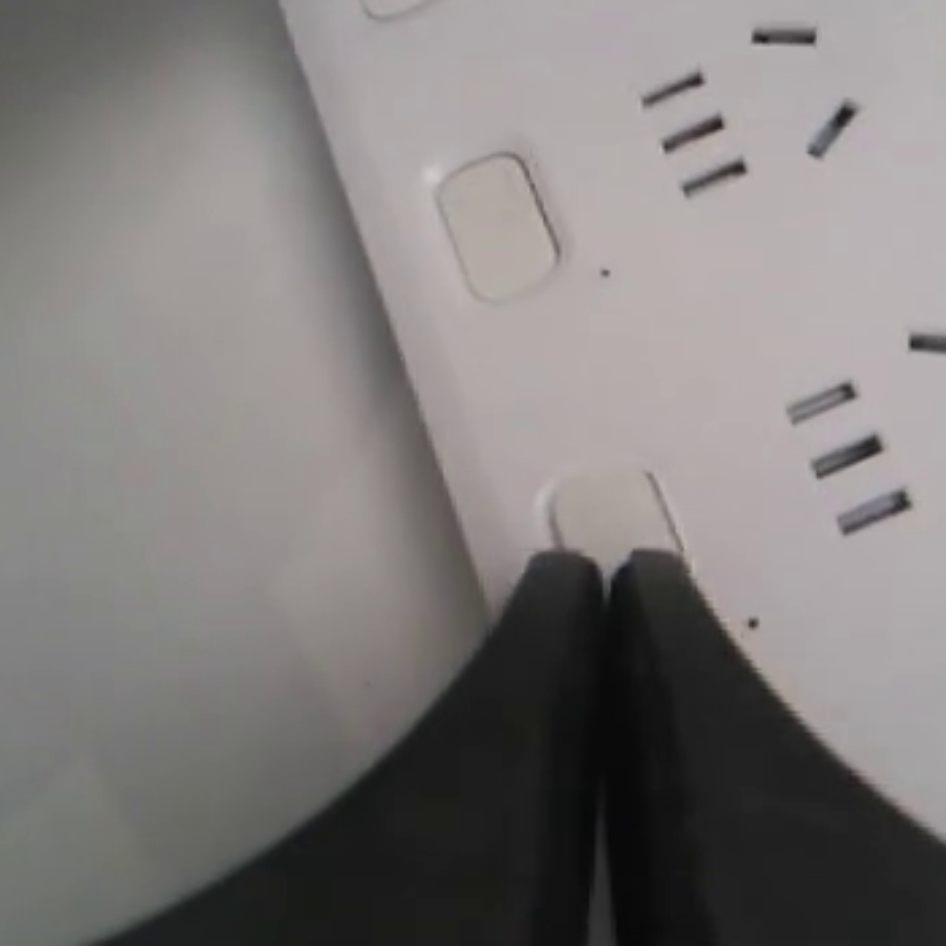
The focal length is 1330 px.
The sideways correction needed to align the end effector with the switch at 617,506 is 0.002 metres to the right.
